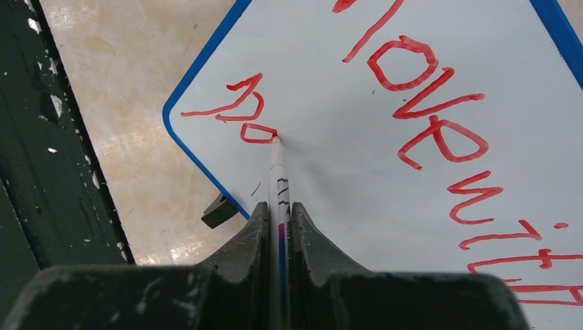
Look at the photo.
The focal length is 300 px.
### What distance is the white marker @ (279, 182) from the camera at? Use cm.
14.5 centimeters or so.

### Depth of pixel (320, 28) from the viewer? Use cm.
It's about 13.7 centimeters away.

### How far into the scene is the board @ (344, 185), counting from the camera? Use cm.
Maybe 18.0 centimeters.

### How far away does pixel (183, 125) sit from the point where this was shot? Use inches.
8.3 inches, roughly.

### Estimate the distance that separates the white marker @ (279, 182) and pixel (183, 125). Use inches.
Approximately 4.1 inches.

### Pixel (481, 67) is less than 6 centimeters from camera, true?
no

